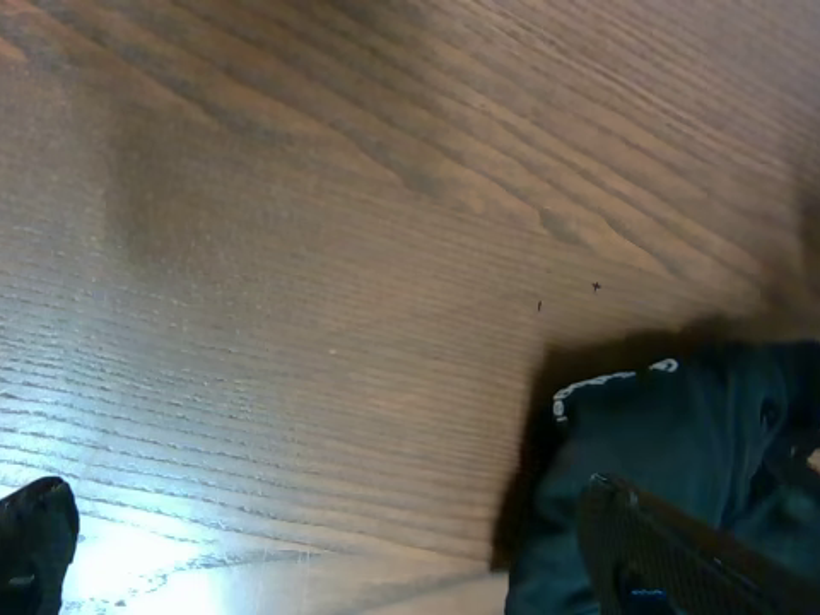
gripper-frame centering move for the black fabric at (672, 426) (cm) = right 17.3, then down 10.3
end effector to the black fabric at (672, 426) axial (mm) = 153
